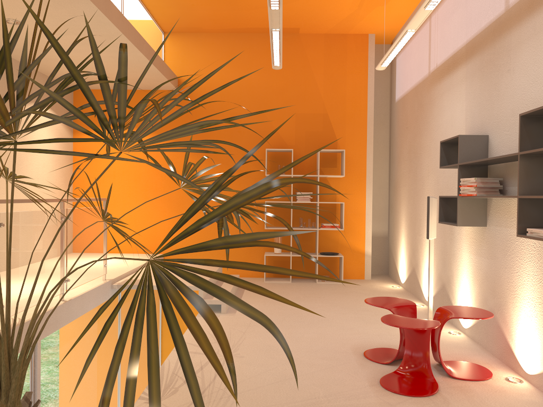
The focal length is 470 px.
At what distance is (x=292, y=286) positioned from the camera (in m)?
6.72

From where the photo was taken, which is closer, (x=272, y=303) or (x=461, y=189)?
(x=461, y=189)

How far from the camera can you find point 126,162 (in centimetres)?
746

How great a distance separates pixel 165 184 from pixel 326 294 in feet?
10.1

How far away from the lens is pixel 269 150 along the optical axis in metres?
7.16

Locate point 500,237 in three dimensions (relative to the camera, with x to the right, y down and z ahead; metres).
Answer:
(1.85, 0.28, 3.79)

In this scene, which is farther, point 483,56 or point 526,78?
point 483,56

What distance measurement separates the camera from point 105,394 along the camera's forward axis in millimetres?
1081

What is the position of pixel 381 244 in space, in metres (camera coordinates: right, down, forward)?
(1.84, 0.69, 7.89)

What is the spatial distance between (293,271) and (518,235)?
2385mm

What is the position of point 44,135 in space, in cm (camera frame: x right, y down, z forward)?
(-317, -95, 658)

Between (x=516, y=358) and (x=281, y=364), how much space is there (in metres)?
1.76

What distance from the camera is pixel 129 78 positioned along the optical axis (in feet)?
22.1

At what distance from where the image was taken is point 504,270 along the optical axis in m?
3.72

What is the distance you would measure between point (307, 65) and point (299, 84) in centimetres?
32

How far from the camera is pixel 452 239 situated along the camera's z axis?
4854 millimetres

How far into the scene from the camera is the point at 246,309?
111cm

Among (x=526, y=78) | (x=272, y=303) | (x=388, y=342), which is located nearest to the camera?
(x=526, y=78)

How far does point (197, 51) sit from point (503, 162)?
518cm

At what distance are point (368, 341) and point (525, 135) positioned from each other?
87.0 inches

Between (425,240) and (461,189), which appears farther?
(425,240)

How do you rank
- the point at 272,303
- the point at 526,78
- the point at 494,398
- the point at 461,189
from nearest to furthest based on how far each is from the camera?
the point at 494,398, the point at 526,78, the point at 461,189, the point at 272,303

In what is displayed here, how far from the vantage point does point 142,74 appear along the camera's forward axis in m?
2.03
